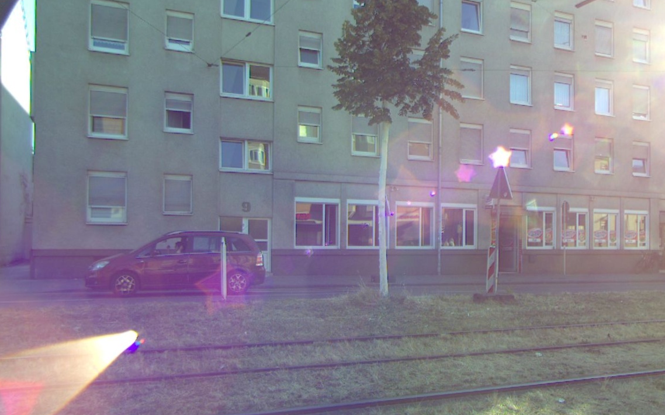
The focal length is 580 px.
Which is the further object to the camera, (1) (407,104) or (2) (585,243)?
(2) (585,243)

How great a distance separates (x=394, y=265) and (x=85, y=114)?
12.4 metres

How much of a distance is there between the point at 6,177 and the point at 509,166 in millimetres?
27491

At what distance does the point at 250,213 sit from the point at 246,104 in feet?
12.5

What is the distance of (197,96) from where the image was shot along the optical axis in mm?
20244

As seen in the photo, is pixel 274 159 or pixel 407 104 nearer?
pixel 407 104

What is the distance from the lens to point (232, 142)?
1009 inches

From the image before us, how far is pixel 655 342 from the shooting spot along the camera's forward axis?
25.8ft

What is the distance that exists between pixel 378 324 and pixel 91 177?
13.3 metres

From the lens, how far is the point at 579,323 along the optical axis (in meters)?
9.27

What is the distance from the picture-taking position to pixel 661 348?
732 centimetres

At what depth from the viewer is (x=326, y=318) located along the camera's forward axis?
30.1ft

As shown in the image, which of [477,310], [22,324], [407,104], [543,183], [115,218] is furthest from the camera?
[543,183]

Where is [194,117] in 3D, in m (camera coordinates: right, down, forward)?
(-4.78, -3.01, 20.20)

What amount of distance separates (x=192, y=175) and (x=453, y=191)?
10796 millimetres

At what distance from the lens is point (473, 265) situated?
24.4 m

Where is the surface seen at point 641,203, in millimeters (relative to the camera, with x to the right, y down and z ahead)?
(15487, -206, 28460)

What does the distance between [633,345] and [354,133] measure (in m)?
18.6

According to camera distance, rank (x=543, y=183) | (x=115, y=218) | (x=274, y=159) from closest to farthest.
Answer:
(x=115, y=218) < (x=274, y=159) < (x=543, y=183)

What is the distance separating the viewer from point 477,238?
967 inches

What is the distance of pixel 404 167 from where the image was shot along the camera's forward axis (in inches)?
915

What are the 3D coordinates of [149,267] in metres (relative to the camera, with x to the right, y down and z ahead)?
(-4.55, 1.43, 14.37)

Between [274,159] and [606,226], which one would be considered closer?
[274,159]
